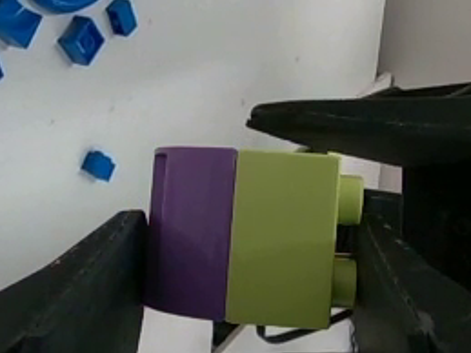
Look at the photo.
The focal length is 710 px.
Operator: If we want the purple block seen at column 193, row 191 and the lime-green brick seen at column 290, row 206 less likely to touch, which way should the purple block seen at column 193, row 191 be nudged sideways in the picture, left or right?
Robot: left
Operator: If someone behind the camera can't find the lime-green brick seen at column 290, row 206, should I say check to the right or left of the purple block seen at column 193, row 191?
Robot: right
